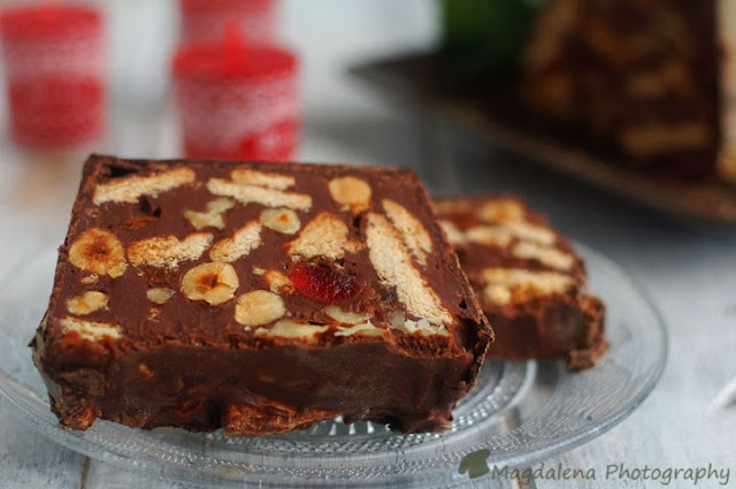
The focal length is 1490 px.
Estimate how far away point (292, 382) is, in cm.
32.4
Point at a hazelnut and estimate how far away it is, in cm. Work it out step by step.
Pixel: (98, 253)
Opposite edges: (73, 243), (127, 264)
Span in pixels = √((127 − 73)² + (264 − 243)²) = 58 px
Physical span ≈ 1.3 cm
Depth = focal length × physical span / span in pixels = 1490 × 1.3 / 58 = 33.4 cm
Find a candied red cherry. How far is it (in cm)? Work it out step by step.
Pixel: (324, 283)
Opposite edges: (290, 275), (360, 291)
Span in pixels = √((360 − 290)² + (291 − 275)²) = 72 px
Physical span ≈ 1.6 cm
Depth = focal length × physical span / span in pixels = 1490 × 1.6 / 72 = 33.1 cm
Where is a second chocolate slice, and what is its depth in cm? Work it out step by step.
Pixel: (524, 281)
Opposite edges: (462, 198), (591, 366)
Span in pixels = √((591 − 462)² + (366 − 198)²) = 212 px
Physical span ≈ 5.3 cm
Depth = focal length × physical span / span in pixels = 1490 × 5.3 / 212 = 37.2 cm
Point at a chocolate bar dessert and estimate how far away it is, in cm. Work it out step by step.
Pixel: (255, 300)
Opposite edges: (52, 293), (480, 311)
Span in pixels = √((480 − 52)² + (311 − 293)²) = 428 px
Physical span ≈ 9.4 cm
Depth = focal length × physical span / span in pixels = 1490 × 9.4 / 428 = 32.7 cm
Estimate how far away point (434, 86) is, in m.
0.532
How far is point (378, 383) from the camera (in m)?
0.328
